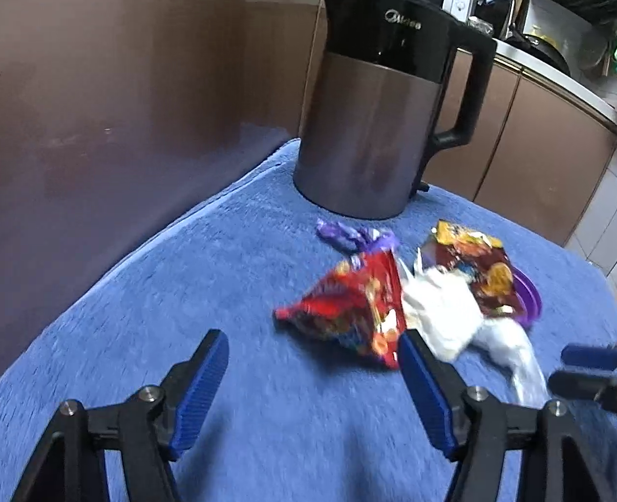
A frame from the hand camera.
Looking at this photo, what's the depth of point (96, 68)? Tell me briefly.
=> Point (96, 68) sits 13.2 cm from the camera.
camera distance: point (109, 156) less than point (207, 233)?
=> Yes
Please tell me the depth of point (166, 62) as seen from the camera. Tell me briefly.
=> The camera sees point (166, 62) at a depth of 18.5 cm.
How distant is point (560, 307) from point (109, 156)? Tell me briefly.
=> The direct distance between point (109, 156) and point (560, 307) works out to 47.2 cm.
What depth does the camera see point (560, 307) at? Tell me briefly.
=> The range from the camera to point (560, 307) is 25.7 cm.
